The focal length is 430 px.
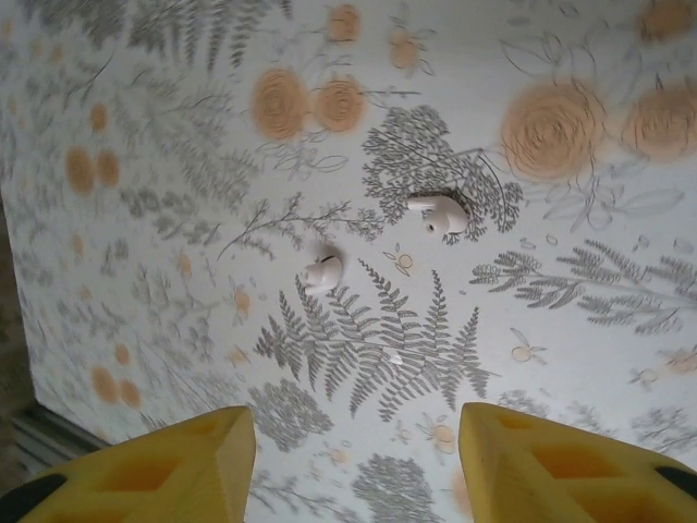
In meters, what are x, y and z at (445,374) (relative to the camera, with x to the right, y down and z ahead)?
(0.051, 0.061, 0.229)

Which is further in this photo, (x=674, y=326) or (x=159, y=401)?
(x=159, y=401)

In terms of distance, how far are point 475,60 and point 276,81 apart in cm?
11.3

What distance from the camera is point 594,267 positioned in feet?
0.60

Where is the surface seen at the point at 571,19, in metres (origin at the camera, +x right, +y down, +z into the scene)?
(0.089, -0.098, 0.170)

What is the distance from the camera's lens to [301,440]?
0.961ft

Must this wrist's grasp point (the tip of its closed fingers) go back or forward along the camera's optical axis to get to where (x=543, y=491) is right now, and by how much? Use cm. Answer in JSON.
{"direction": "back", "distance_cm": 3.6}

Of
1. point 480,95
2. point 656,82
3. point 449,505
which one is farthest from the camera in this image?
point 449,505

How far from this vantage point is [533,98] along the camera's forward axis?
0.18 m

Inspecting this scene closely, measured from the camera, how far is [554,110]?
0.18m

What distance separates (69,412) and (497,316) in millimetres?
475

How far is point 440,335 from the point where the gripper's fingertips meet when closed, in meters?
0.14

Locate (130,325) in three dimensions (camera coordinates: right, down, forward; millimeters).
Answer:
(-191, 55, 365)

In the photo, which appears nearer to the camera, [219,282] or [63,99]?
[219,282]

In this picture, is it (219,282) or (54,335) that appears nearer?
(219,282)

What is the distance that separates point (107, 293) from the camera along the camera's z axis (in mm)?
372

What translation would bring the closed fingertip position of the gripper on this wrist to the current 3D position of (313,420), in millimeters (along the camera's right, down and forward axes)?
(-27, 71, 191)

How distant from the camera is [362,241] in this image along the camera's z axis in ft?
0.78

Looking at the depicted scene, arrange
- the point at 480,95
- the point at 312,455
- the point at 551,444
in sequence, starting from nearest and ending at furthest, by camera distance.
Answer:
the point at 551,444 → the point at 480,95 → the point at 312,455

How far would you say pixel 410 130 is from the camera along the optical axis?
0.693 feet

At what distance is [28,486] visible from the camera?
2.41 inches

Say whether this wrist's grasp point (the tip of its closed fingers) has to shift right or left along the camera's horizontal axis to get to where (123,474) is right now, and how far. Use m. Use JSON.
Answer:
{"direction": "left", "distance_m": 0.038}

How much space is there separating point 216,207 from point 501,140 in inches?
7.32

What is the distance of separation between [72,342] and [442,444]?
37.9cm

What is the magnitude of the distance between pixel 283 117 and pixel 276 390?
18.0 centimetres

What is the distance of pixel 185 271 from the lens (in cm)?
31.5

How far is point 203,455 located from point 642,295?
18.4cm
